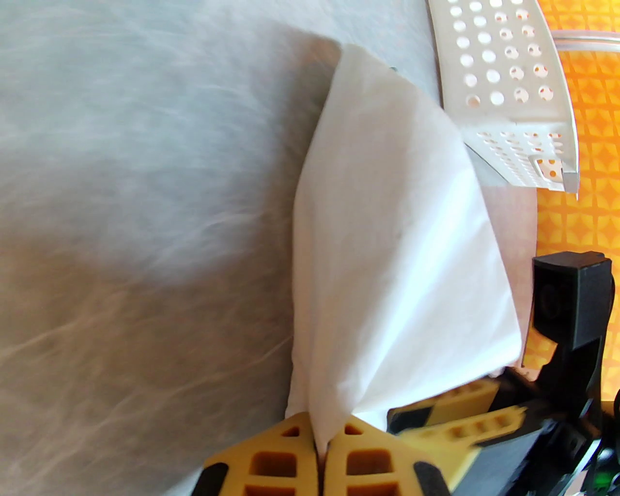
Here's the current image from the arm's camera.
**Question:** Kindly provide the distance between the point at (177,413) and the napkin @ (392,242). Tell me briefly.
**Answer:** Somewhere around 2.9 in.

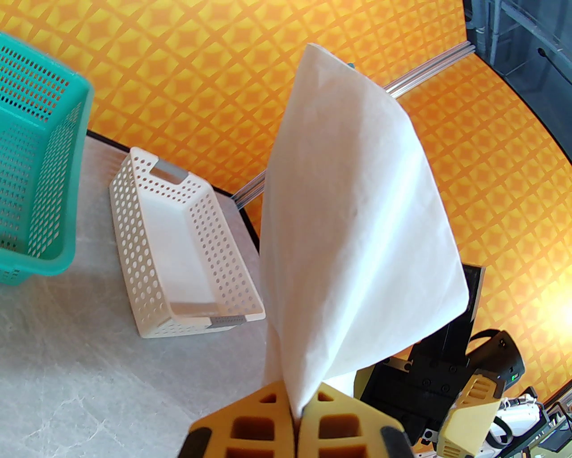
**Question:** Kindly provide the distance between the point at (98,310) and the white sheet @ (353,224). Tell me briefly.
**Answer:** Somewhere around 13.5 in.

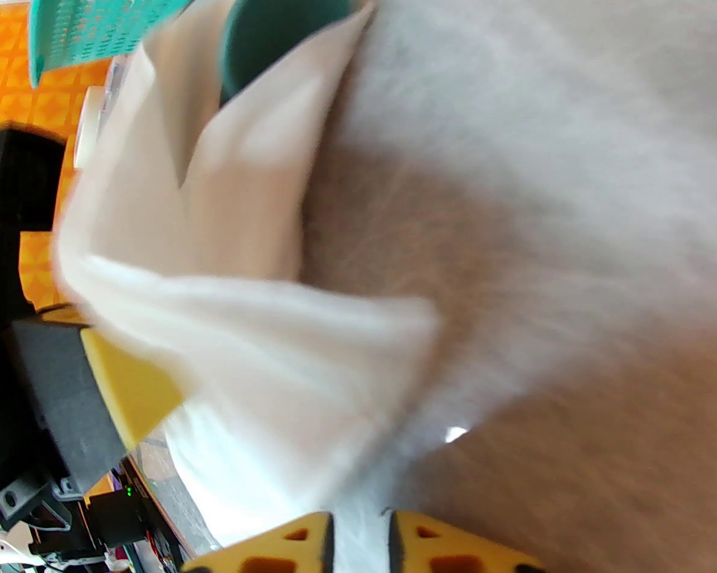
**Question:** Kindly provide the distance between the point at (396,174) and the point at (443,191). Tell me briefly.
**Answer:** Somewhere around 0.5 in.

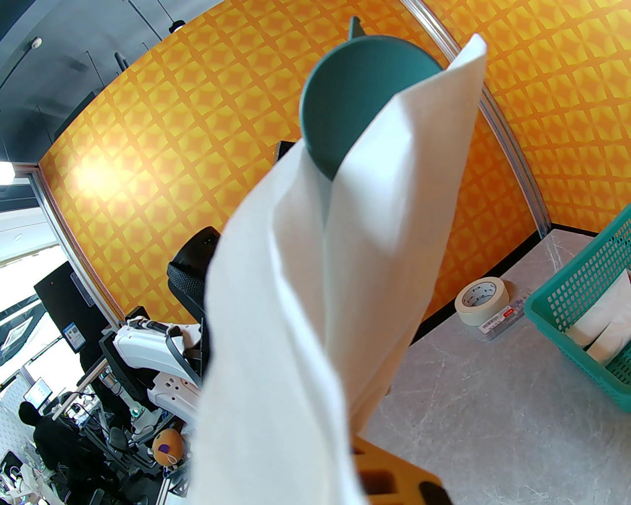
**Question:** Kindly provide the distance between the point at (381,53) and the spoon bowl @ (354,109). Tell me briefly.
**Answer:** Somewhere around 0.8 in.

